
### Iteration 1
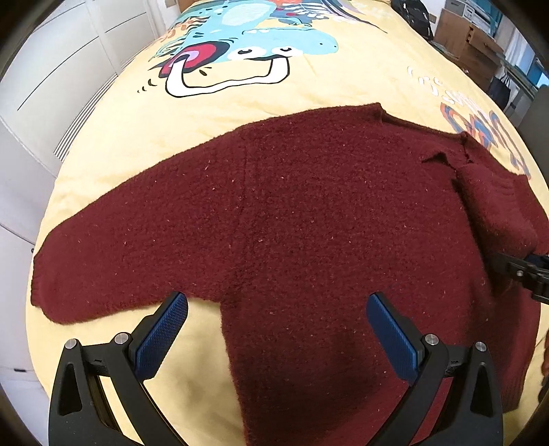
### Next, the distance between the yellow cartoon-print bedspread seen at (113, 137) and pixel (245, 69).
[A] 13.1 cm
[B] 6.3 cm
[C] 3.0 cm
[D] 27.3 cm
D


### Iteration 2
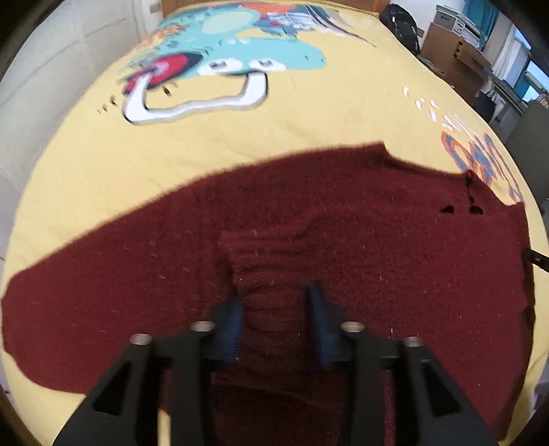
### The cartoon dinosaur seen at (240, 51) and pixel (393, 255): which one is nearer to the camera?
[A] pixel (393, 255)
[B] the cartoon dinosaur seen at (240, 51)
A


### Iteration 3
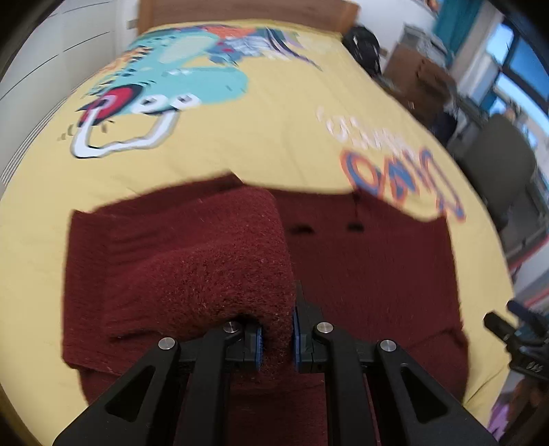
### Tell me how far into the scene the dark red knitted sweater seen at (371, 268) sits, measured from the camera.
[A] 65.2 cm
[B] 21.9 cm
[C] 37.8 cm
B

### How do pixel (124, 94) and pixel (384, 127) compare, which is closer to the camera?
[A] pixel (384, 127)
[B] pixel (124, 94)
B

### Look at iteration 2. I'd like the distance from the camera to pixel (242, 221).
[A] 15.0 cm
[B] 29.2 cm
A

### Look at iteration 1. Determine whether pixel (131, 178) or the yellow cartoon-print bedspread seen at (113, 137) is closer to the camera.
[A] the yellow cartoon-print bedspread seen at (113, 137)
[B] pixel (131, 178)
B

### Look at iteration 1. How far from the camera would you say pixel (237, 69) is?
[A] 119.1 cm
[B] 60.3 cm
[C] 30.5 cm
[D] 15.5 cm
C

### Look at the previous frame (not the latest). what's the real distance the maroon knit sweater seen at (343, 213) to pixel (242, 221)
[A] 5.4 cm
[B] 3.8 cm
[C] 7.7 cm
C

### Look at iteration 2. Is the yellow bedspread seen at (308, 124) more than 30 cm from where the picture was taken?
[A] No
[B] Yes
A

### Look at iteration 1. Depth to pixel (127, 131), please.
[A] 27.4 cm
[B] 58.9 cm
A

